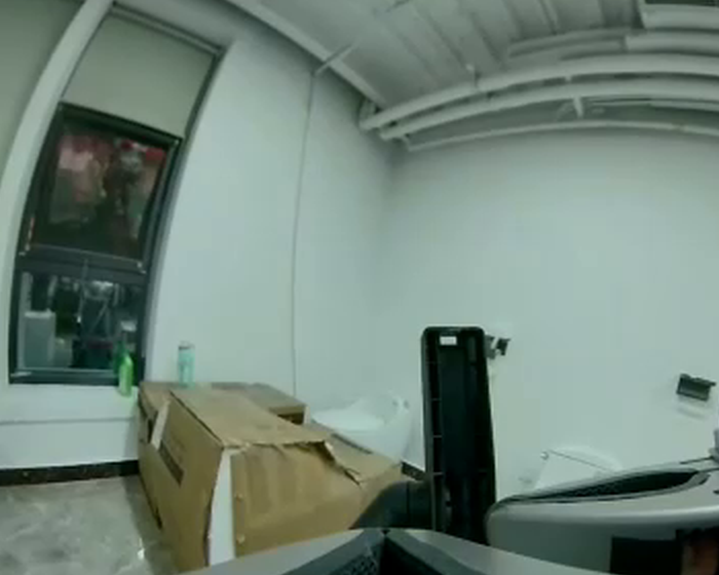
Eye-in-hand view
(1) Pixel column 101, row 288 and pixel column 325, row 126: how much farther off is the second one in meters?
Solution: 0.7 metres
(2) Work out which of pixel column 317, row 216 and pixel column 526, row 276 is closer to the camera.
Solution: Pixel column 526, row 276
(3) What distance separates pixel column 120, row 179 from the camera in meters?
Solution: 1.5 metres
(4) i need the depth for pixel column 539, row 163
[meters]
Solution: 1.9 metres
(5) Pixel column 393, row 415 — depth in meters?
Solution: 1.7 metres
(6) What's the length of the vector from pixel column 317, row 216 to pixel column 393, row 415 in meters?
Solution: 1.4 metres
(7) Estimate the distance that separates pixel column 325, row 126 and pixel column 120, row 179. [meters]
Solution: 1.3 metres
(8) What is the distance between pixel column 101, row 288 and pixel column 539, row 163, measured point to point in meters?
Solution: 2.6 metres
